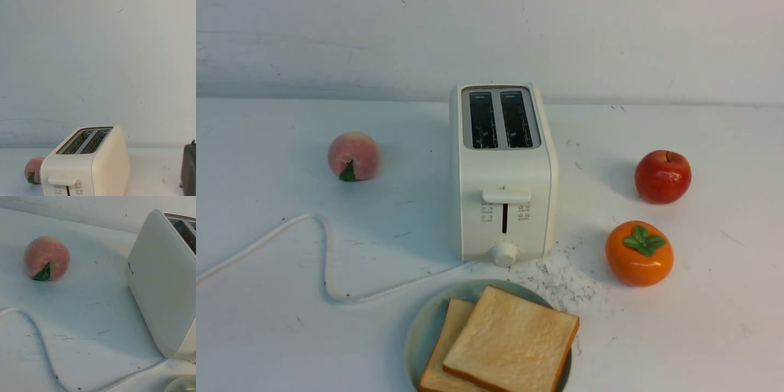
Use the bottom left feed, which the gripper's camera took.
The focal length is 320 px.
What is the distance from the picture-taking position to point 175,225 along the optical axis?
21.32 inches

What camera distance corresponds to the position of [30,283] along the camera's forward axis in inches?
22.02

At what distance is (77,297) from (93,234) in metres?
0.240

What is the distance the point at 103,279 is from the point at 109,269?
0.136ft

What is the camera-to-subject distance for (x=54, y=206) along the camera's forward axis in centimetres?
75.8

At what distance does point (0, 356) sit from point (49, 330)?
0.278ft

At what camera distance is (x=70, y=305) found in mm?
546

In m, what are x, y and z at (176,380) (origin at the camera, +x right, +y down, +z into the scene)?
(0.112, 0.123, 0.458)

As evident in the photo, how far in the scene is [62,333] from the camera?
1.616 ft

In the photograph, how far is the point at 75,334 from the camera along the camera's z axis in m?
0.499

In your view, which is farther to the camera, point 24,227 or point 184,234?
point 24,227

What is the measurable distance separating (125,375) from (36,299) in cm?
19.1

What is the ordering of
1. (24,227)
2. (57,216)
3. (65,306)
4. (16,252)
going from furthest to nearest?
(57,216) > (24,227) > (16,252) > (65,306)

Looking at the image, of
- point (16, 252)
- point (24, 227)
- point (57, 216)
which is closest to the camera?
point (16, 252)

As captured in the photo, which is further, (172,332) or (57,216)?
(57,216)

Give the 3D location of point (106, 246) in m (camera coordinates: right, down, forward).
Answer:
(0.020, -0.108, 0.733)

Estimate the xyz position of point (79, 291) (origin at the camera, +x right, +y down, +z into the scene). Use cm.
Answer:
(-3.4, -0.4, 58.0)

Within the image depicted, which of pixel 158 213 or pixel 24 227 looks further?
pixel 24 227

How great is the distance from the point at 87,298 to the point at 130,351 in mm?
128

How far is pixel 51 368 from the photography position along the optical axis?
1.426ft

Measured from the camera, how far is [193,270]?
16.83 inches

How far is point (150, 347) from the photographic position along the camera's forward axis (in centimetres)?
52.2

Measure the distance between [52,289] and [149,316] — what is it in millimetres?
173
